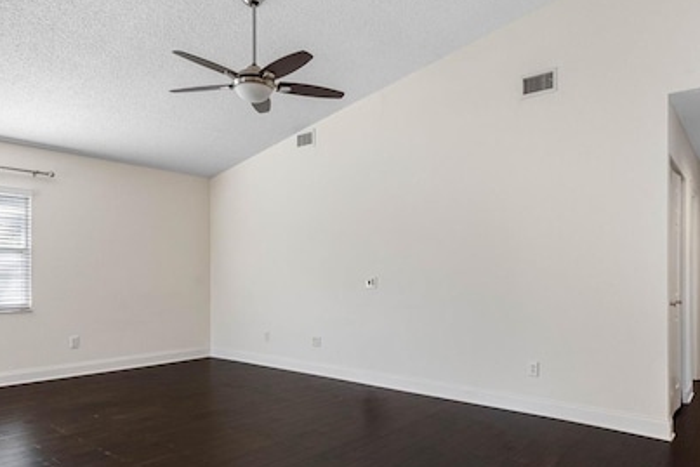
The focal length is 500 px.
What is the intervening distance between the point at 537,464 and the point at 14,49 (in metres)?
4.67

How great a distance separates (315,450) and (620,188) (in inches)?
118

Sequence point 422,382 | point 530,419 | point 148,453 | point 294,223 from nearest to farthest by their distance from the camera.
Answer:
point 148,453 < point 530,419 < point 422,382 < point 294,223

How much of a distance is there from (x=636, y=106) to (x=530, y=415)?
256 centimetres

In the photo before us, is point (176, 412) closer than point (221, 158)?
Yes

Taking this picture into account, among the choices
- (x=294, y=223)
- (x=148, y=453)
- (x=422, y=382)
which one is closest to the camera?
(x=148, y=453)

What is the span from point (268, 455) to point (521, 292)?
253 cm

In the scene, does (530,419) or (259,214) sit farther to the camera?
(259,214)

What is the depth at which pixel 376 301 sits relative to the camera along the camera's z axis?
5.35 metres

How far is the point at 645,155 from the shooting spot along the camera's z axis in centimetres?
385

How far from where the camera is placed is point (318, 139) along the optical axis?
19.7 ft

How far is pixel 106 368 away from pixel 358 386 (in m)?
3.21

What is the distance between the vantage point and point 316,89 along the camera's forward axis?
365cm

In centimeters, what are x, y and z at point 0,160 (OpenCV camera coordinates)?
(-378, -78, 531)

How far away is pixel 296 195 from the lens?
6.22 metres

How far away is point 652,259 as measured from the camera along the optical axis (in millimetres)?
3765

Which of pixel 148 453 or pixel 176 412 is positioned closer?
pixel 148 453

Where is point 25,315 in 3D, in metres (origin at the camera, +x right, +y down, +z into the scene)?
(-3.63, 0.92, 5.34)

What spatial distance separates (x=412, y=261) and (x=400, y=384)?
128cm

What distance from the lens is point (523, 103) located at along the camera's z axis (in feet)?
14.7

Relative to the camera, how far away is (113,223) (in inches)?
244

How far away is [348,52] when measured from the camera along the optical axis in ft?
15.1

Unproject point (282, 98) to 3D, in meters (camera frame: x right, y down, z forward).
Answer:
(-0.72, -1.39, 5.30)
